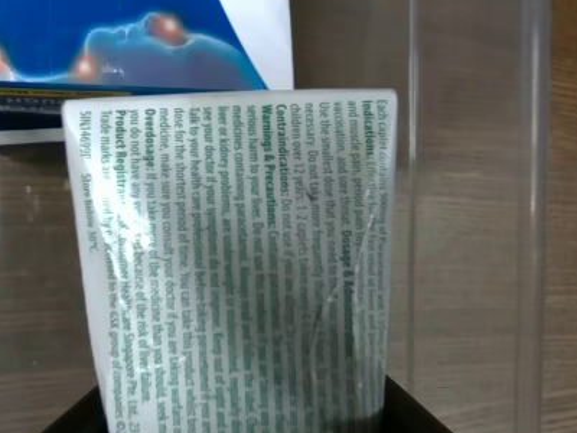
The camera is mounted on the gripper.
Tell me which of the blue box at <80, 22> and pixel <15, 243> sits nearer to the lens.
The blue box at <80, 22>.
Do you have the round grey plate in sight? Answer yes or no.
No.
